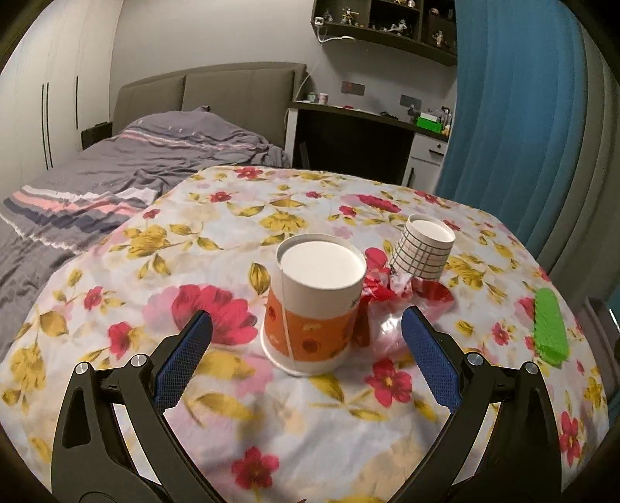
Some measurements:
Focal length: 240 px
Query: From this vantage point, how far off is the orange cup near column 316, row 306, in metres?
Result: 0.123 m
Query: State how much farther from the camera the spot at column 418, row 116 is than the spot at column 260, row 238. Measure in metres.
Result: 1.109 m
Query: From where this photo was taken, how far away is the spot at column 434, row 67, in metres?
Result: 1.220 m
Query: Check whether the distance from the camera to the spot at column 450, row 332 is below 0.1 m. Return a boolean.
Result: false
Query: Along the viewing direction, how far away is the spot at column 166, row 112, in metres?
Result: 1.258 m
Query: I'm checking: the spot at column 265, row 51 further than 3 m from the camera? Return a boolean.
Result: false
